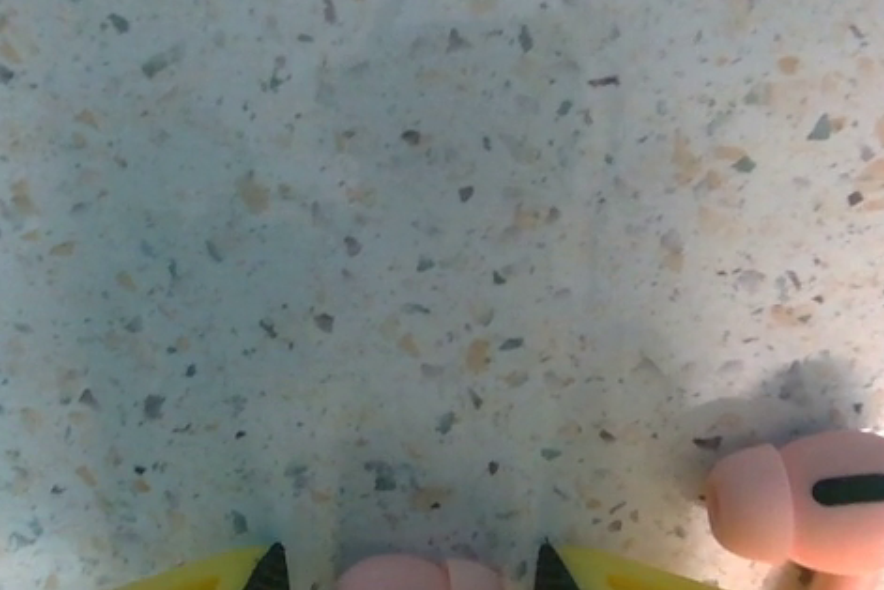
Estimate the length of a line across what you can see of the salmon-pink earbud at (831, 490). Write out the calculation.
True size ~ 1.7 cm
Edges: (775, 563), (875, 436)
Apparent size = sqrt((875 - 775)**2 + (563 - 436)**2) = 162 px
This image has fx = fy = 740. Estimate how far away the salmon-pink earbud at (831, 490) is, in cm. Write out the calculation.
Distance = focal length * true size / apparent size = 740 * 1.7 / 162 = 7.8 cm
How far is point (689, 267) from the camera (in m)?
0.082
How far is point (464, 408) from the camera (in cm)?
8.8
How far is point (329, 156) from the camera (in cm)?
8.2
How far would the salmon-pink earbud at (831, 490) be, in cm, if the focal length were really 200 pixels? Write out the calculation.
Distance = focal length * true size / apparent size = 200 * 1.7 / 162 = 2.1 cm
